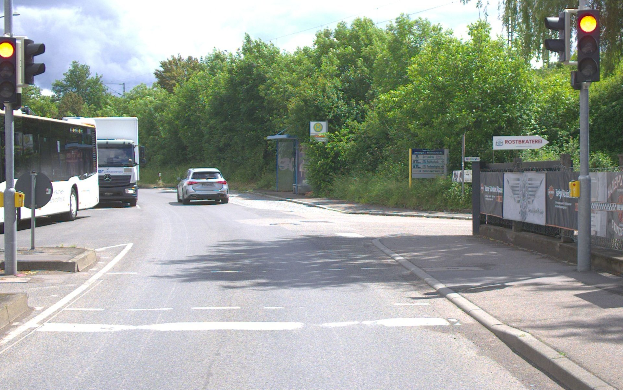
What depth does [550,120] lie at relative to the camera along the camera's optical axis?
42.6 m

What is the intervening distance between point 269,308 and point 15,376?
4.26m

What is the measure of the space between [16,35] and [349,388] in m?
8.96

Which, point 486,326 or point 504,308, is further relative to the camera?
point 504,308

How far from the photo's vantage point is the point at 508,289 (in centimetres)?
1269

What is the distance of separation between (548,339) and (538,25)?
43.1ft

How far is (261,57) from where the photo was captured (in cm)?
6638

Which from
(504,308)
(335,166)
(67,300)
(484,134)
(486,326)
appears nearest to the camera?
(486,326)

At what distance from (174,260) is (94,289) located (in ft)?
13.4

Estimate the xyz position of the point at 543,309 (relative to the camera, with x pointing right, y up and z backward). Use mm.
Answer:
(2299, -1155, -10924)

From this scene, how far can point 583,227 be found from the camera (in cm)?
1505

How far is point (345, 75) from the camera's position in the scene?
2073 inches

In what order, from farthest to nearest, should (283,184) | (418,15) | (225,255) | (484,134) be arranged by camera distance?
(283,184)
(418,15)
(484,134)
(225,255)

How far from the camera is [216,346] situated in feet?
30.7

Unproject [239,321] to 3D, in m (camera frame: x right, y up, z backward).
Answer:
(-0.68, -1.26, -10.79)

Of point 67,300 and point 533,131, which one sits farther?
point 533,131

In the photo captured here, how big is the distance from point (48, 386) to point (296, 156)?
49.5m

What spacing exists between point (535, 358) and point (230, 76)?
70.9m

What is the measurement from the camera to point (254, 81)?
217 feet

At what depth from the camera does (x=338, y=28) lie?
183 feet

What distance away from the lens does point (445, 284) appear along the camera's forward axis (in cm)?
1340

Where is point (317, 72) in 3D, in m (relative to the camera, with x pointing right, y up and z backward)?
(0.38, 5.79, -54.79)

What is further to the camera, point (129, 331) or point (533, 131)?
point (533, 131)
